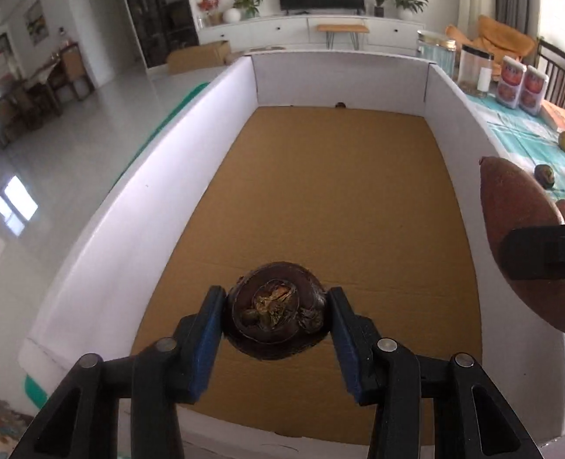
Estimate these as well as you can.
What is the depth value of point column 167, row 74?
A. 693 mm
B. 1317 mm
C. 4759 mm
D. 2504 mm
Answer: D
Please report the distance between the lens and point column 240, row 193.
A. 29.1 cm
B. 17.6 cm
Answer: A
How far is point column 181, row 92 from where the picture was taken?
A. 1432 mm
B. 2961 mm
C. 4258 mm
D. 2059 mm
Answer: D
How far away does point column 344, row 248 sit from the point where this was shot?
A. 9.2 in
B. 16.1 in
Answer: A
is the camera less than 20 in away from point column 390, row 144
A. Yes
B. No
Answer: A
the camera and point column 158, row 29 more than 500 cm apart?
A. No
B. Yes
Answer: A
